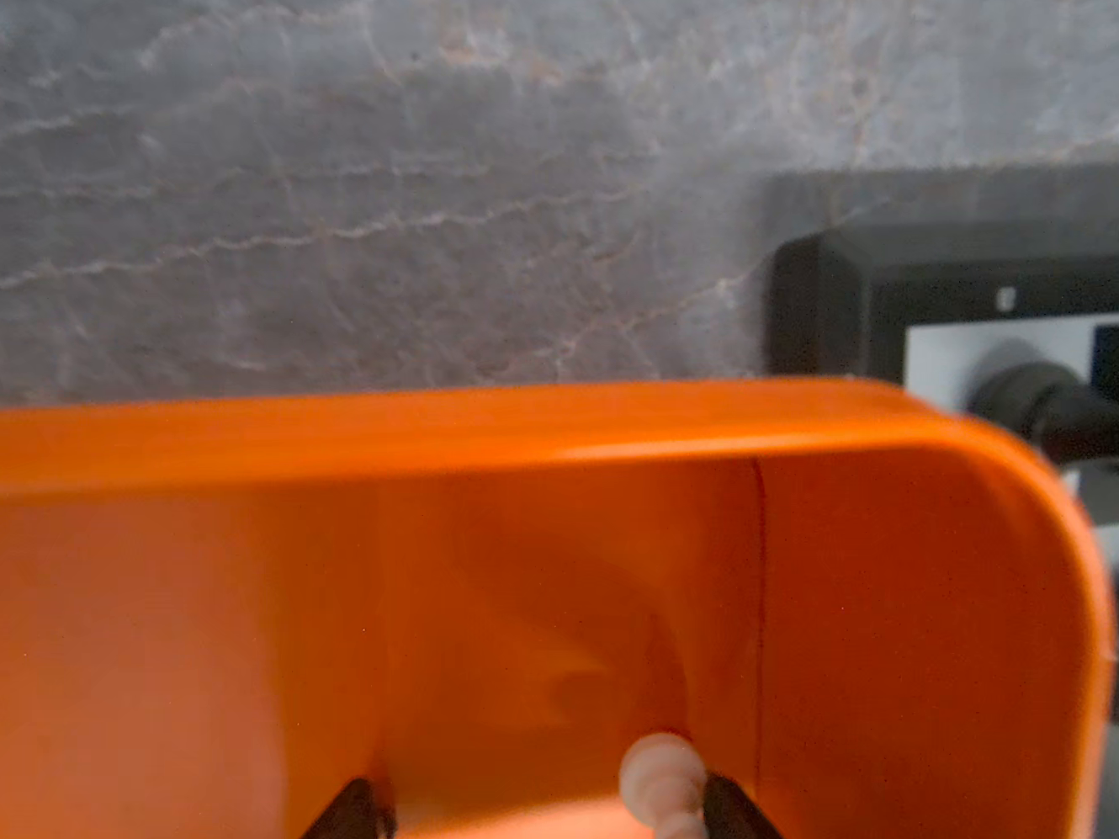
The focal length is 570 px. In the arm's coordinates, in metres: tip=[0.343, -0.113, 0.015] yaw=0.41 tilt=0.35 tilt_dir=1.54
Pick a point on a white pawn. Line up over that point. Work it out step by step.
White pawn: pixel (664, 811)
Spot straight below the gripper: (532, 780)
Offset right in the picture: about 0.020 m
Offset up in the picture: about 0.002 m
Picture right, in the arm's axes = (cos(yaw), sin(yaw)) = (cos(0.41), sin(0.41)) = (0.917, 0.399)
Picture up, in the arm's axes = (-sin(yaw), cos(yaw)) = (-0.399, 0.917)
Move = offset right * picture right + offset up * picture up = 0.020 * (0.917, 0.399) + 0.002 * (-0.399, 0.917) = (0.018, 0.010) m
Goal = tip + move = (0.343, -0.113) + (0.018, 0.010) = (0.361, -0.103) m
Length of the move = sqrt(0.018^2 + 0.010^2) = 0.021 m
Lined up before the move (within 0.02 m)? 0.021 >= 0.02, so no
